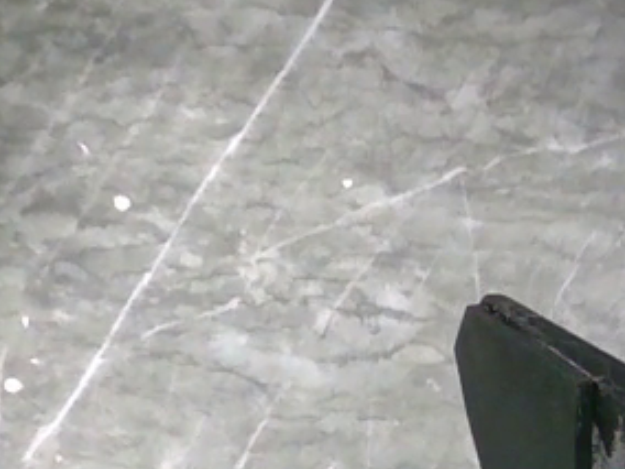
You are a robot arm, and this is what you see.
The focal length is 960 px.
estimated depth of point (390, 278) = 39 cm
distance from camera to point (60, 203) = 41 cm
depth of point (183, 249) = 40 cm
